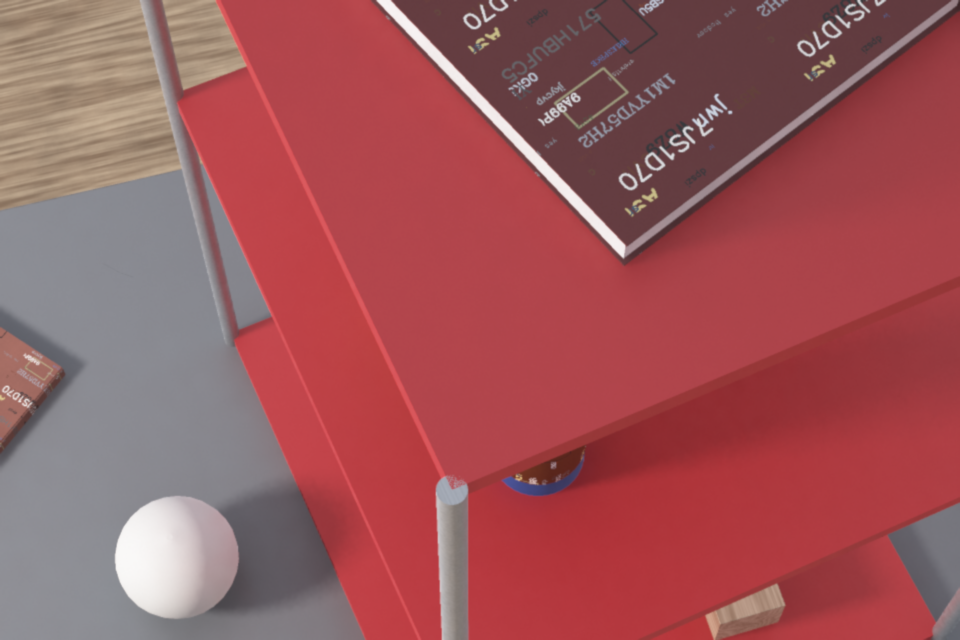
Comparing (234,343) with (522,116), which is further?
(234,343)

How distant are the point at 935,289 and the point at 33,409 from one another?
0.75 m

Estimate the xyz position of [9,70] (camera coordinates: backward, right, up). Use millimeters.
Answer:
(-2421, -524, 278)

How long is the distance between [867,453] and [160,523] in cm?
43.3

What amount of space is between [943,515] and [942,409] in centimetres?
31.3

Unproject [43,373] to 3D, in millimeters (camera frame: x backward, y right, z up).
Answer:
(-1350, -271, -33)

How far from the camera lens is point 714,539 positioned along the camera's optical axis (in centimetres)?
99.9

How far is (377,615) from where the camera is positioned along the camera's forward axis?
1285mm

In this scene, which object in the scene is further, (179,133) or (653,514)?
(179,133)

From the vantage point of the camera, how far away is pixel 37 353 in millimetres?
1355

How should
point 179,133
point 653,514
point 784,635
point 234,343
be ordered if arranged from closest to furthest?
1. point 653,514
2. point 179,133
3. point 784,635
4. point 234,343

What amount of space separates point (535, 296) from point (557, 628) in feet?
0.96

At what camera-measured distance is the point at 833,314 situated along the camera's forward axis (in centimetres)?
72.6

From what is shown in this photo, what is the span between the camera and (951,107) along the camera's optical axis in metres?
0.76

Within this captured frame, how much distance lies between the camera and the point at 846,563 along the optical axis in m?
1.30

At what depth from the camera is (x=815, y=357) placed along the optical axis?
1.04 m

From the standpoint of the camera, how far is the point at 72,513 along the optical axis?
132.2 centimetres

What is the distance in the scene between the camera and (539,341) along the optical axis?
2.368ft

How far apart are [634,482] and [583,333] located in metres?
0.30

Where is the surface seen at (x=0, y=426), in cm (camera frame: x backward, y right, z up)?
(-133.5, -29.4, -6.5)

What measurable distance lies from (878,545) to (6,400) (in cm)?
54.0

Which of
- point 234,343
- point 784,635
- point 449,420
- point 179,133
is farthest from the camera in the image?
point 234,343

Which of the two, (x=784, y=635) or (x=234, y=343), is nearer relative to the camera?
(x=784, y=635)
